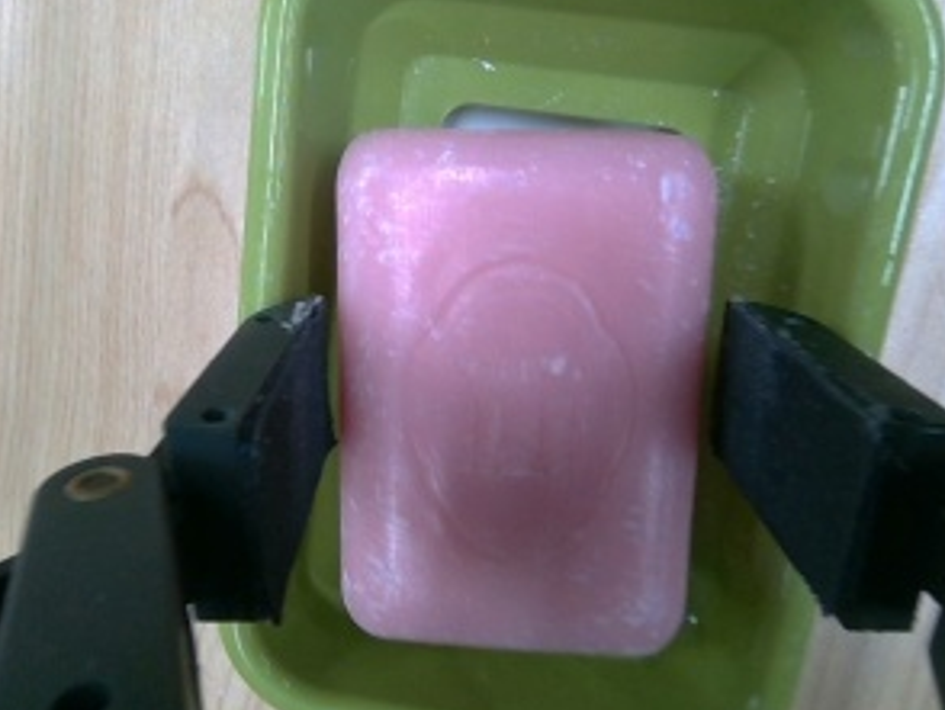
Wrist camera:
1. Pushed sideways the long way to the frame's border, which border does the green soap dish located at [763, 53] hit, left or right?
Left
2. If the camera turned away from the green soap dish located at [763, 53] by mistake, from which edge of the view would the green soap dish located at [763, 53] leave, right or left?
Right
